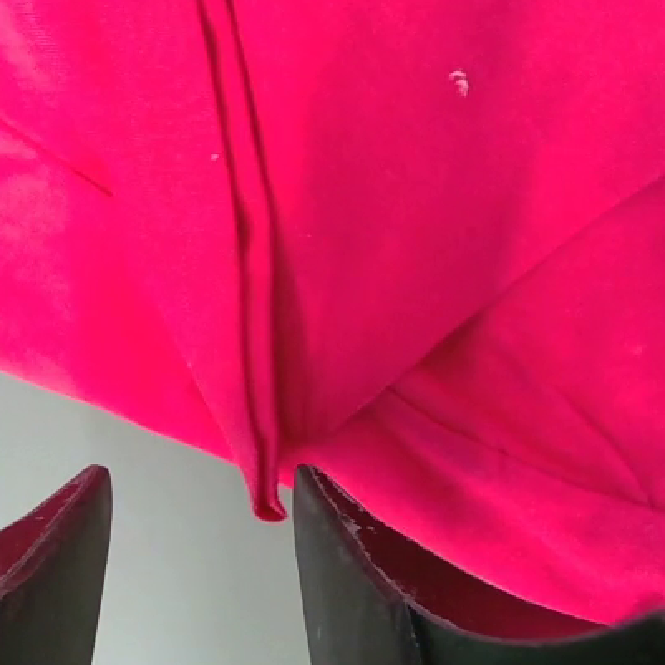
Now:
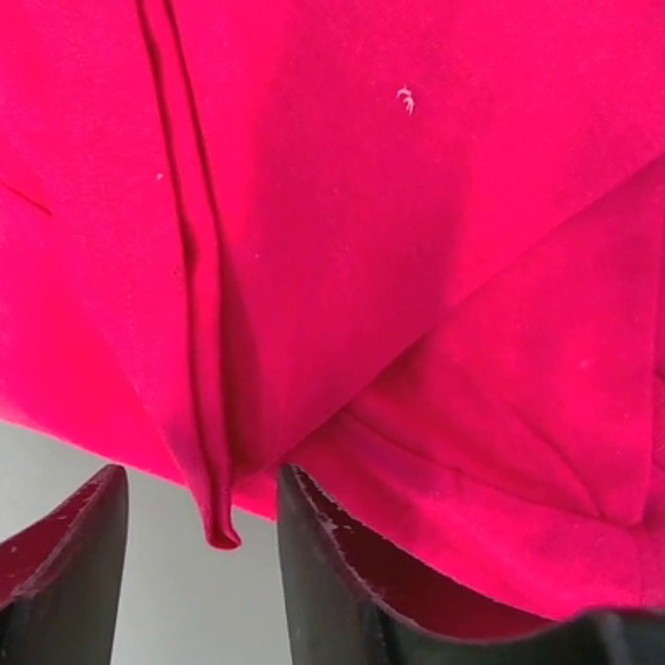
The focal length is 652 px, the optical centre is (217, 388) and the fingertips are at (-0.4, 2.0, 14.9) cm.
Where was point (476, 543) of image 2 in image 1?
[521, 526]
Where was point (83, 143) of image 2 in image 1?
[142, 127]
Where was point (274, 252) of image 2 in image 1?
[326, 233]
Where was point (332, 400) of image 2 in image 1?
[379, 379]
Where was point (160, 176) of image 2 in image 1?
[214, 157]
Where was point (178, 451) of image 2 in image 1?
[228, 428]
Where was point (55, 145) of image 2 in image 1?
[119, 129]
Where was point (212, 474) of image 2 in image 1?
[260, 449]
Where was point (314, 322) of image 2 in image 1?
[364, 301]
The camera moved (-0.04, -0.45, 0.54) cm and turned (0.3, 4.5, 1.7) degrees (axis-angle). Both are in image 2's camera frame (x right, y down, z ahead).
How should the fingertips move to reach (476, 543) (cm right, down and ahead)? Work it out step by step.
Match in image 1: (521, 526)
Lens distortion: small
With the camera's turn undone = (521, 526) rotated by (-0.3, -4.5, -1.7) degrees = (465, 517)
Parallax in y = 517 - 543 = -26 px
Pixels from centre = 517 - 388 = 129 px
Depth = (focal length * move down - pixels from centre * move ahead) / parallax = (652 * (-0.45) - 129 * 0.54) / (-26) = (-293.4 - 69.66) / (-26) = -363.06 / (-26) = 14.0 cm
Right of the camera = (x - centre x) * depth / focal length = (476 - 217) * 14.0 / 652 = 5.6 cm
Down from the camera = (y - centre y) * depth / focal length = (543 - 388) * 14.0 / 652 = 3.3 cm
Offset = (right, down, depth) - fingertips = (5.6, 3.3, 14.0) - (-0.4, 2.0, 14.9) = (6.0, 1.3, -0.9) cm
Between the fingers? no
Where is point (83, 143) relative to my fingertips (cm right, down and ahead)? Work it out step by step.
Match in image 1: (142, 127)
Lens distortion: small
With the camera's turn undone = (142, 127) rotated by (-0.3, -4.5, -1.7) degrees = (82, 131)
Parallax in y = 131 - 143 = -12 px
Pixels from centre = 131 - 388 = -257 px
Depth = (focal length * move down - pixels from centre * move ahead) / parallax = (652 * (-0.45) - (-257) * 0.54) / (-12) = (-293.4 - (-138.78)) / (-12) = -154.62 / (-12) = 12.9 cm
Right of the camera = (x - centre x) * depth / focal length = (83 - 217) * 12.9 / 652 = -2.7 cm
Down from the camera = (y - centre y) * depth / focal length = (143 - 388) * 12.9 / 652 = -4.8 cm
Offset = (right, down, depth) - fingertips = (-2.7, -4.8, 12.9) - (-0.4, 2.0, 14.9) = (-2.3, -6.8, -2.0) cm
Between the fingers? no
